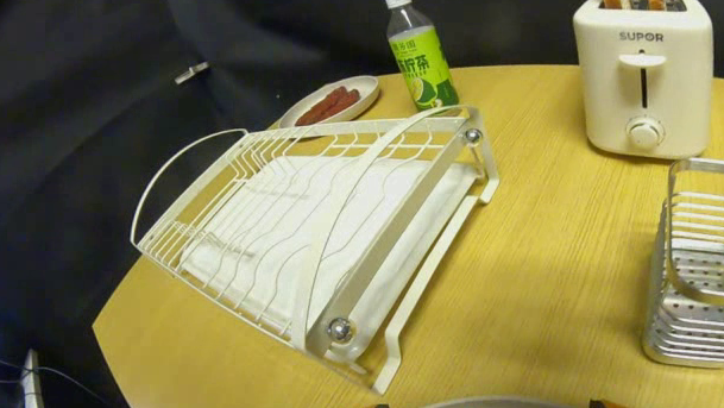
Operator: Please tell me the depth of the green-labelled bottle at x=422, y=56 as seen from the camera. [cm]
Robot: approximately 45.0 cm
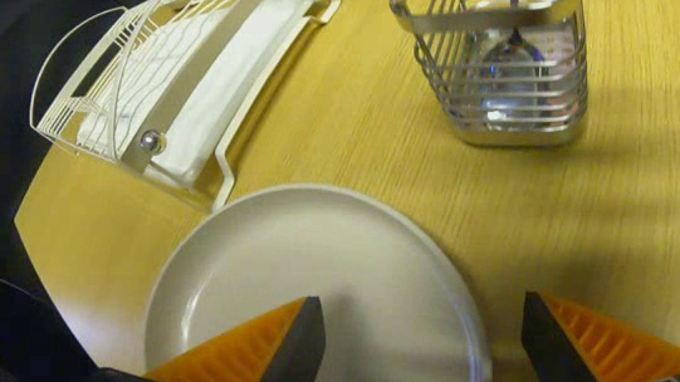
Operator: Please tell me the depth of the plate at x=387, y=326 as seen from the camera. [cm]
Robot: approximately 18.7 cm
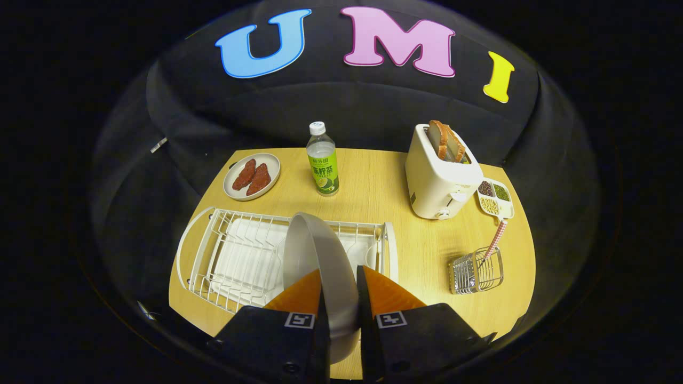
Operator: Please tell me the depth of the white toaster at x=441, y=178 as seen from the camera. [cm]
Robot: approximately 28.3 cm
